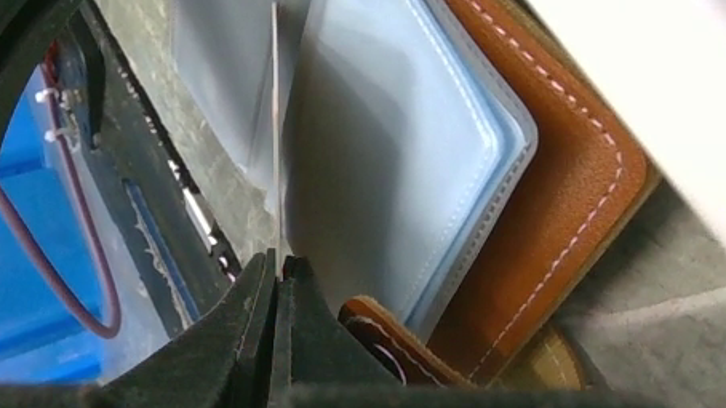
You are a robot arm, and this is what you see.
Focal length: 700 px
(1) Where does the wallet located at (402, 120) sit laterally compared with the fingertips in meters?
Solution: 0.02 m right.
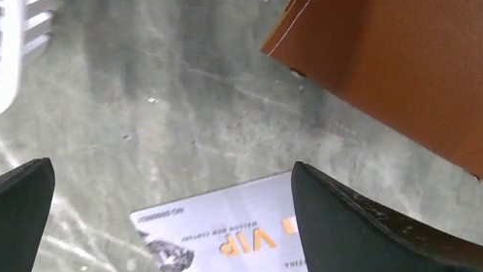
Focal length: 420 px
(2) Where does the grey-white credit card located at (221, 239) sit laterally compared with the fingertips in meters?
Solution: 0.02 m right.
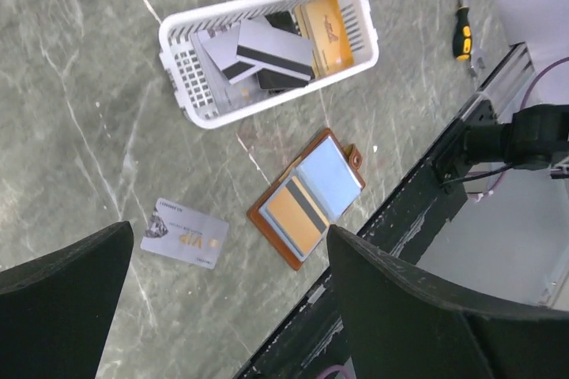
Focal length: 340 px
(3) Where does the white basket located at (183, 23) sit laterally compared with the fingertips in meters?
Solution: 0.05 m left.
